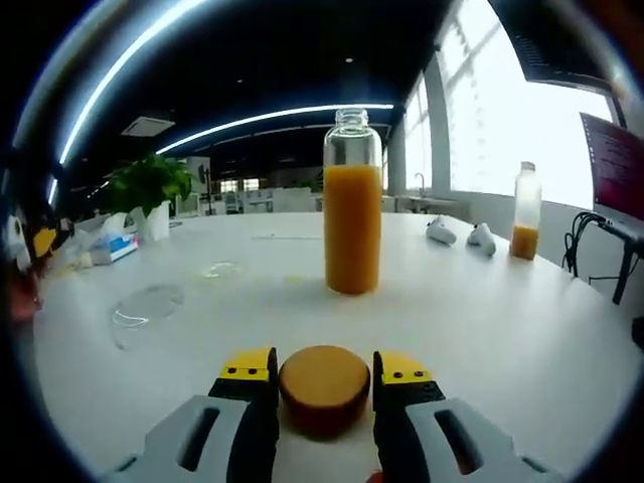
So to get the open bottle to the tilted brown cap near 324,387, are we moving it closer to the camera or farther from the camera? closer
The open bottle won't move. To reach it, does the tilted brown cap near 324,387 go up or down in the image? up
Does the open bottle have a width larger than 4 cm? Yes
